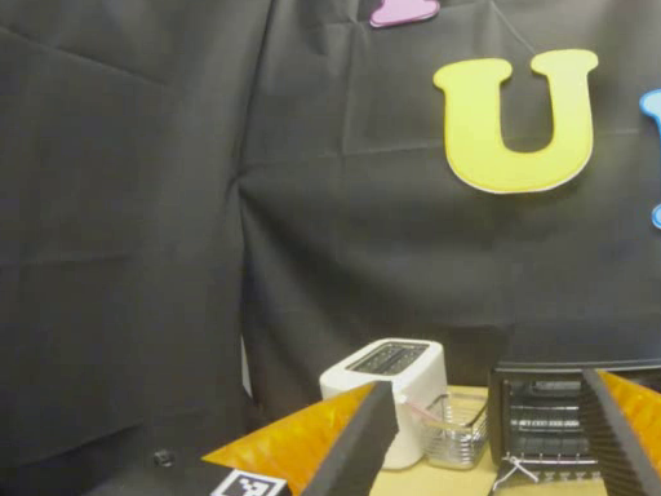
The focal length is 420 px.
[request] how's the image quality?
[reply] a bit soft and grainy
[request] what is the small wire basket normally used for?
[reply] it's used for holding or carrying small items.
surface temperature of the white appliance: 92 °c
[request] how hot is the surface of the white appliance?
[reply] 92 °c
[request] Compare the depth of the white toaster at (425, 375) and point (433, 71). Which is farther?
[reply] point (433, 71)
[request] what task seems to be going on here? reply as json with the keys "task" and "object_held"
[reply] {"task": "unclear, the open gripper seems to be facing some items on a tabletop", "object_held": null}
